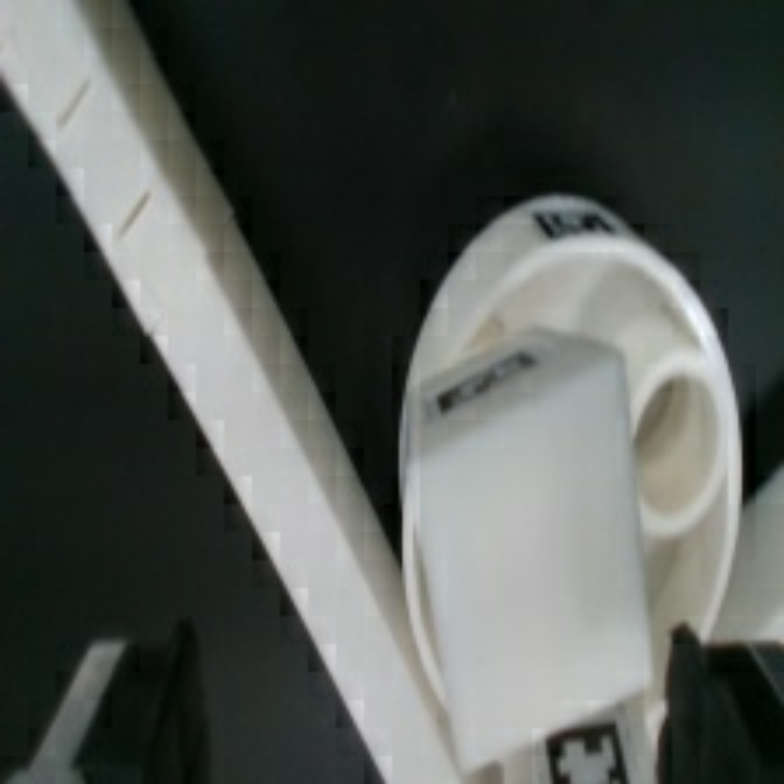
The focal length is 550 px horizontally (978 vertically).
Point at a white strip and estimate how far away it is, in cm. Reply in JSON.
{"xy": [82, 75], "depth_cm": 13.4}
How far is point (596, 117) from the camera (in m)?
0.17
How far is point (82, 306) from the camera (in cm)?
17.9
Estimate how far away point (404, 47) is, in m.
0.16
